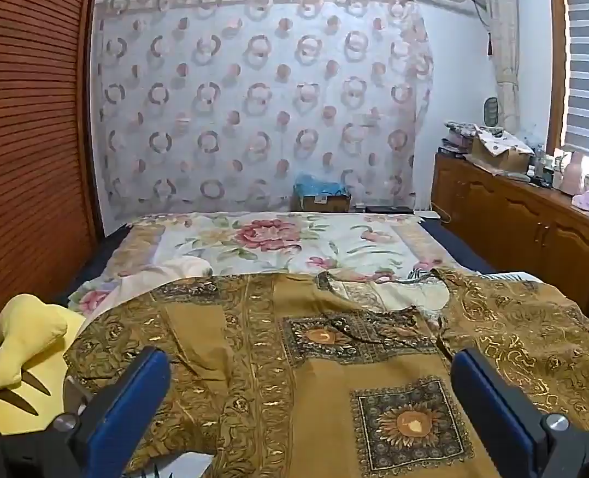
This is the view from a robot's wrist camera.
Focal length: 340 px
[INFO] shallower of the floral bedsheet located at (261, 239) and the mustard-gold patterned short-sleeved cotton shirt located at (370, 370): The mustard-gold patterned short-sleeved cotton shirt.
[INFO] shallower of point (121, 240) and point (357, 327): Point (357, 327).
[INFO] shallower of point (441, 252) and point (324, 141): Point (441, 252).
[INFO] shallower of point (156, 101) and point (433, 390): Point (433, 390).
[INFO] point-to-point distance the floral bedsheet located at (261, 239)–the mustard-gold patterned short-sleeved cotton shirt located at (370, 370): 1.0 m.
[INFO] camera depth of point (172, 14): 1.7 m.
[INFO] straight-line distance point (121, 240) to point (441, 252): 1.3 m.
